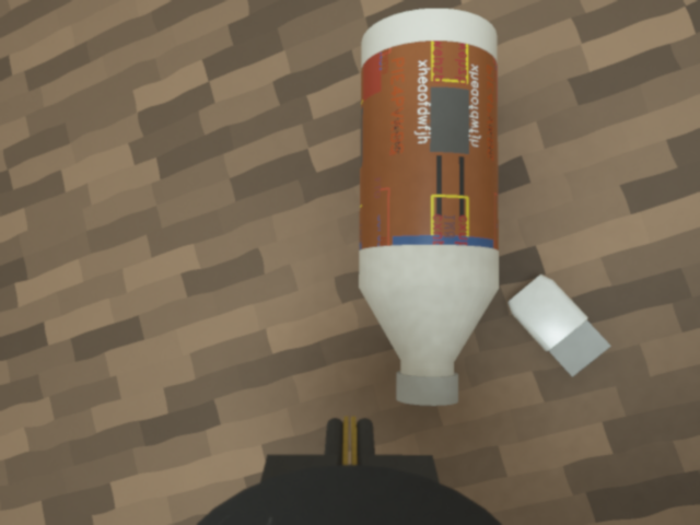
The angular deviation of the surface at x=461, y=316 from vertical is 39 degrees.
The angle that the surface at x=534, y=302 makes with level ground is 1 degree.
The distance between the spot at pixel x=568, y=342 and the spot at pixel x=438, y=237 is 9.3 centimeters.
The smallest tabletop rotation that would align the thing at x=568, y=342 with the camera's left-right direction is 50 degrees.
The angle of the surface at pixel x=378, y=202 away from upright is 56 degrees.
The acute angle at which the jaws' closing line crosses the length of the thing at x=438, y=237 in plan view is 89 degrees.
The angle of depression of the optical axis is 75 degrees.
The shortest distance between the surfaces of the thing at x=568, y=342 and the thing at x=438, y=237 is 1.2 centimeters.
